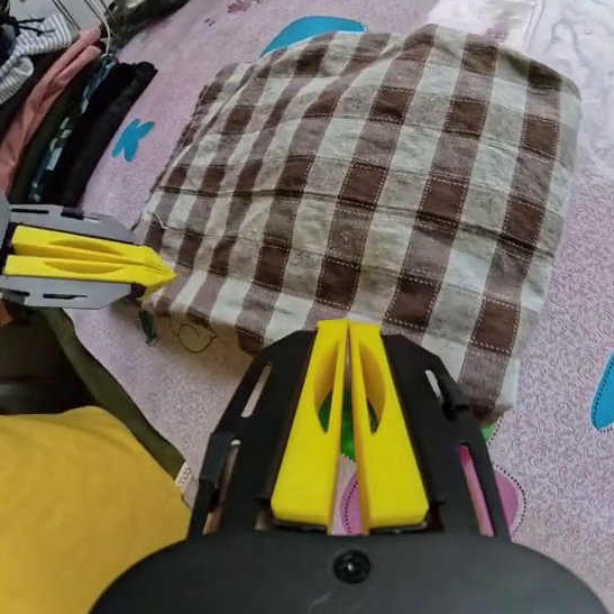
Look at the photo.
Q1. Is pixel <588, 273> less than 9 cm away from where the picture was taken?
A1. nope

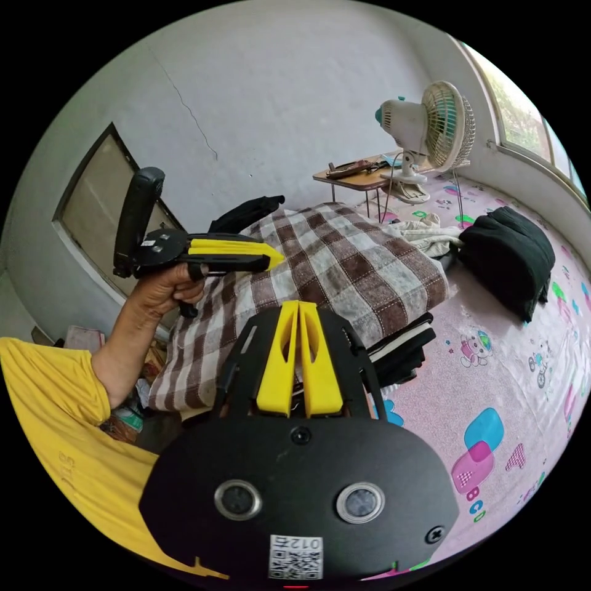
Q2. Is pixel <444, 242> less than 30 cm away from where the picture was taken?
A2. nope

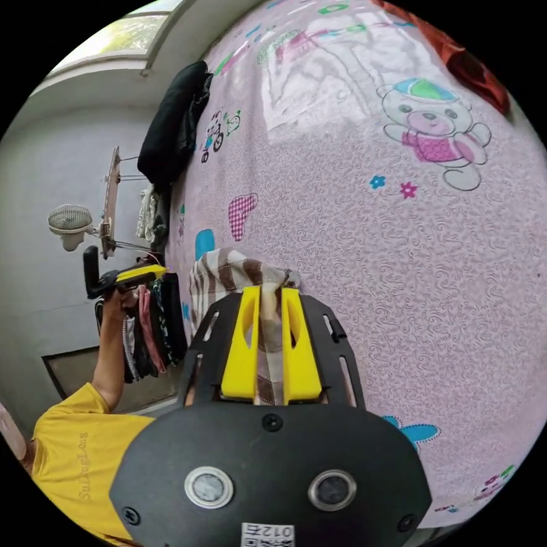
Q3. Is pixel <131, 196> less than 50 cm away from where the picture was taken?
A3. nope

